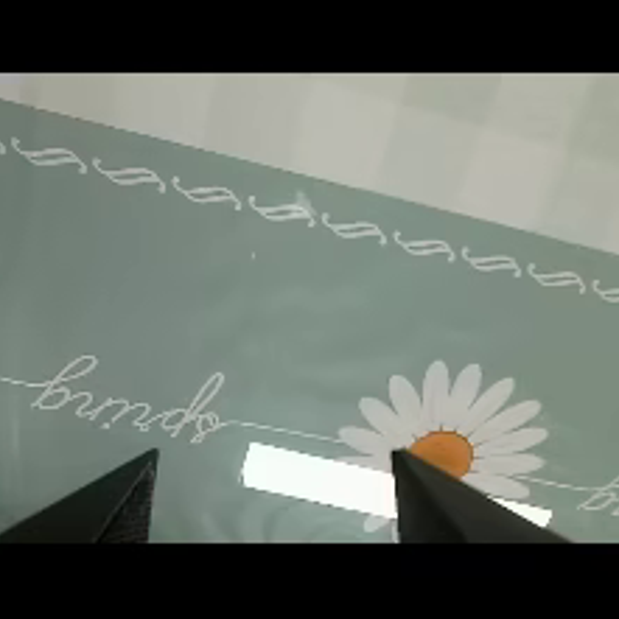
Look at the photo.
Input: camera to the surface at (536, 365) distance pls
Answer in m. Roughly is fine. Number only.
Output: 0.35
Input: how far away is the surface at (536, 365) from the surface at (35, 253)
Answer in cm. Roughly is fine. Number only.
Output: 26
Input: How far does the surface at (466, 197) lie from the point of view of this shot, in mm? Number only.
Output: 313
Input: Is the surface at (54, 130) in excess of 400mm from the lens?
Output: No.
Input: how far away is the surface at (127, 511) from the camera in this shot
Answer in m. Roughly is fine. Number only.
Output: 0.16
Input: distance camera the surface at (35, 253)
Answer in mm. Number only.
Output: 303
